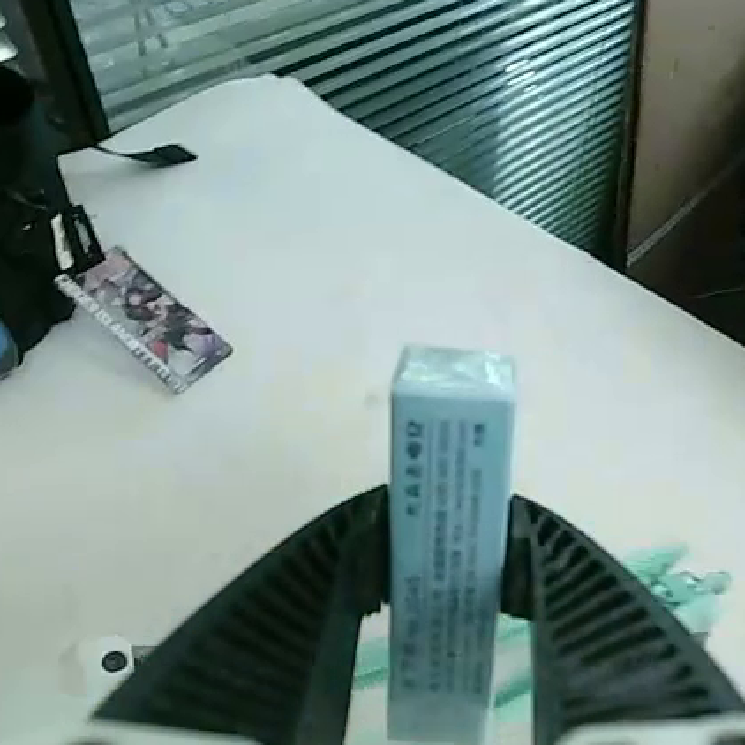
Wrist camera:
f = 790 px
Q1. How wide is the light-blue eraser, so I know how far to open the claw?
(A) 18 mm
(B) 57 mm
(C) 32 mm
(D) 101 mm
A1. (A) 18 mm

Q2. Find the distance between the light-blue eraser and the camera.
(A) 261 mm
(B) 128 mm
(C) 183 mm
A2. (B) 128 mm

